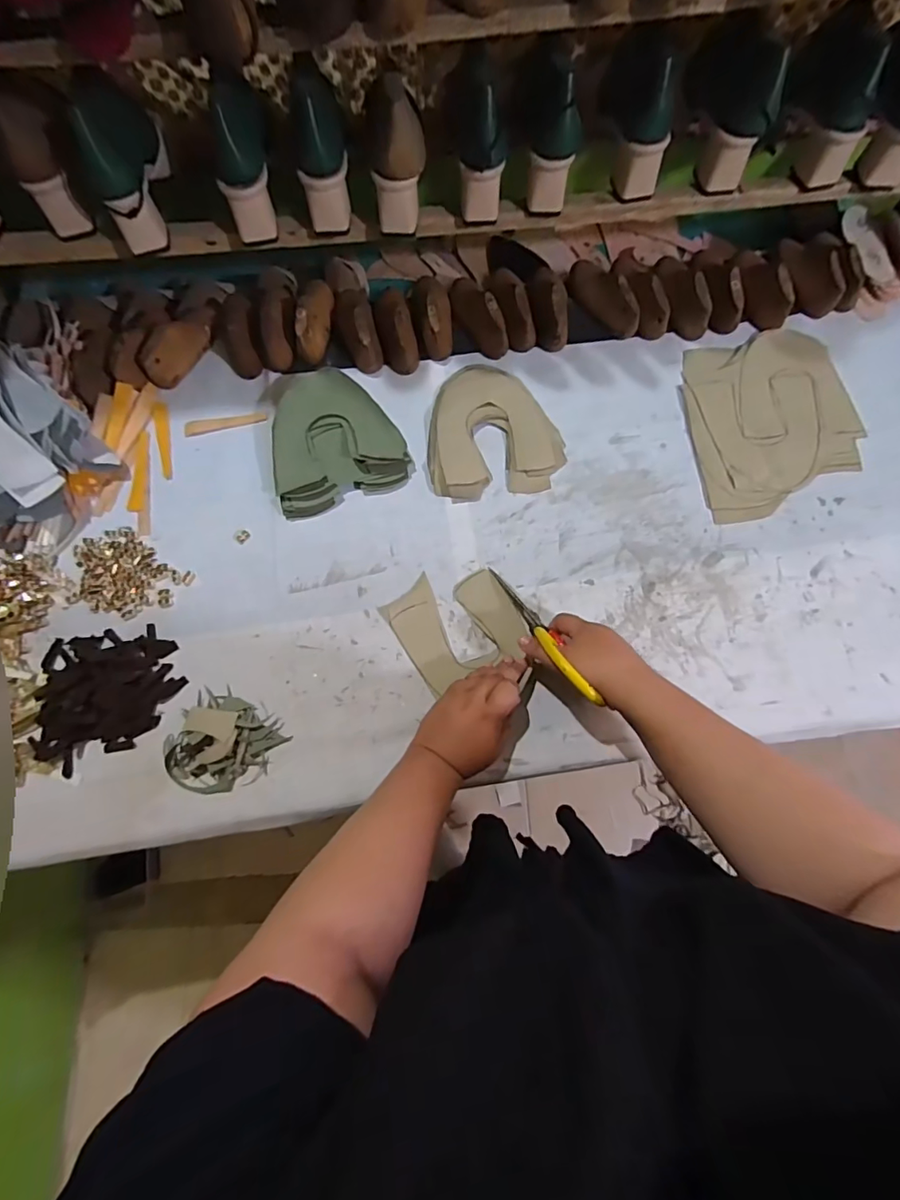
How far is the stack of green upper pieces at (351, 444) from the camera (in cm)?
66.2
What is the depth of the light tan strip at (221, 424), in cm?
69.7
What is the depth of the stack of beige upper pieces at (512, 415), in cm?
67.4
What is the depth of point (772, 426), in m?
0.668
